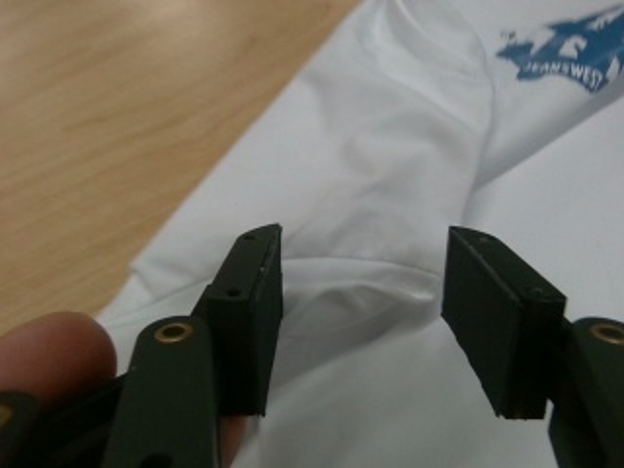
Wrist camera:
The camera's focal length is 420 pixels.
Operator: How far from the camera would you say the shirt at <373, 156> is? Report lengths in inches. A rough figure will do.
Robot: 5in.
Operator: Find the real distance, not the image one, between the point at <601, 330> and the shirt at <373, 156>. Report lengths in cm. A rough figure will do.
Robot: 9cm.
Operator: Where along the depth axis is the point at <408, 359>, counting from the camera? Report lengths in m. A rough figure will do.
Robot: 0.12m.
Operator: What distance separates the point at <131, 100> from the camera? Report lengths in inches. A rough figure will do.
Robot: 8in.
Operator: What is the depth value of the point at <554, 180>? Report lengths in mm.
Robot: 140mm.
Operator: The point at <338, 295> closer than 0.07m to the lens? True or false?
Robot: False.
